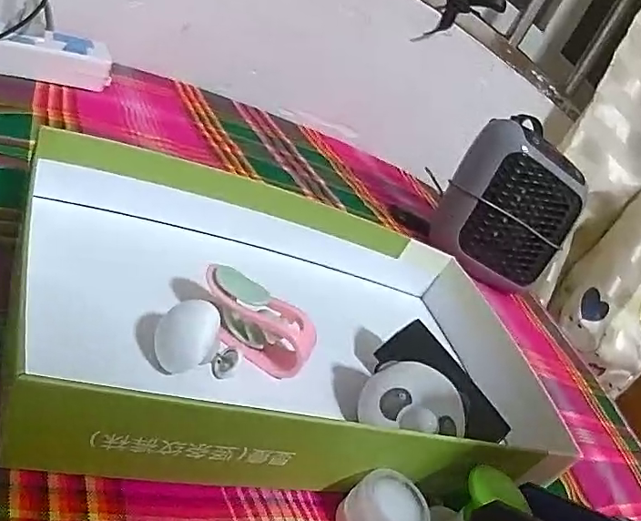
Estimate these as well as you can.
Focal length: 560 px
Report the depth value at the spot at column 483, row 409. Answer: 22.8 centimeters or so.
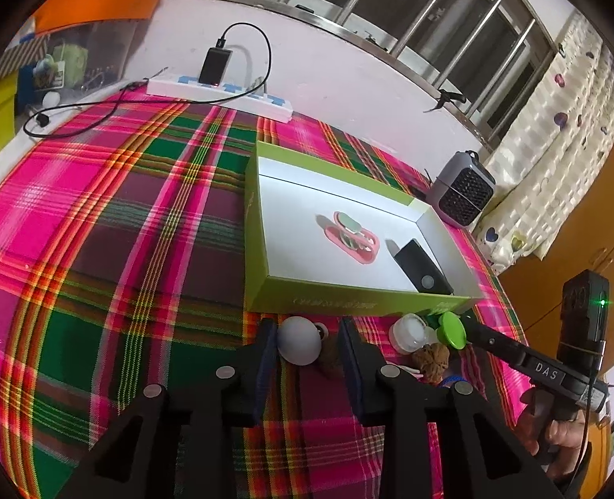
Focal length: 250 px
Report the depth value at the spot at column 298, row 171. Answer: 23.7 centimeters or so.
